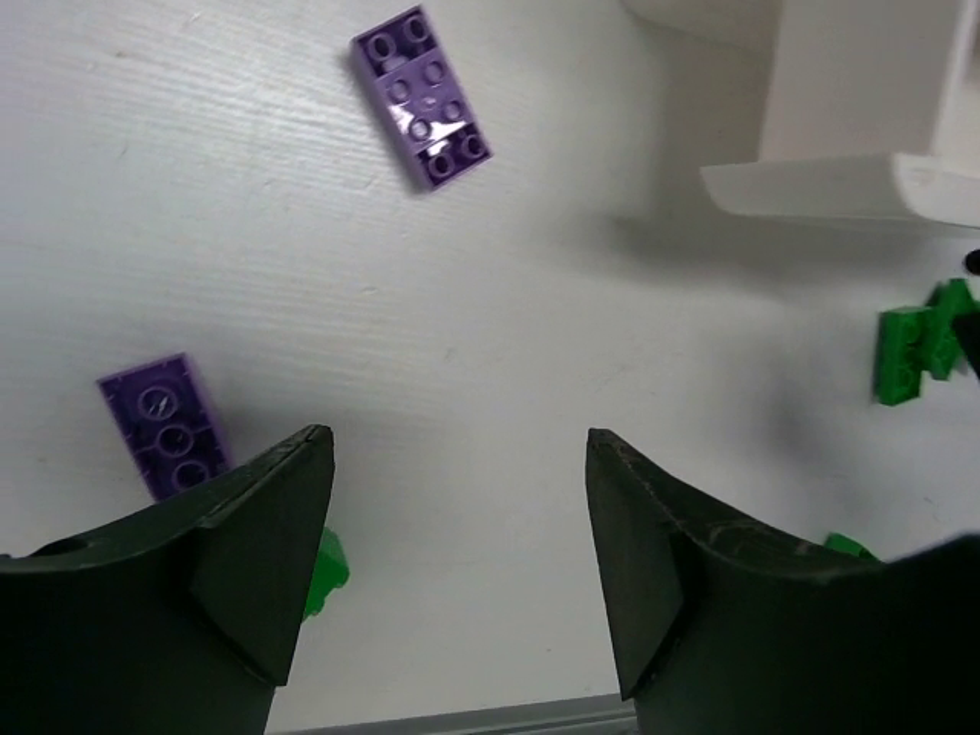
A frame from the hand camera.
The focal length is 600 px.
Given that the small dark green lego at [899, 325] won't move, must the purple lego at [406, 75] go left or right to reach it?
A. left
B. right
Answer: B. right
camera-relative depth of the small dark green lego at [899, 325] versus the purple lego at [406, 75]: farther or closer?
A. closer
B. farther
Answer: B. farther
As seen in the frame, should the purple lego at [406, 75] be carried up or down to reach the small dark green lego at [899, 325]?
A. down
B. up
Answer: A. down
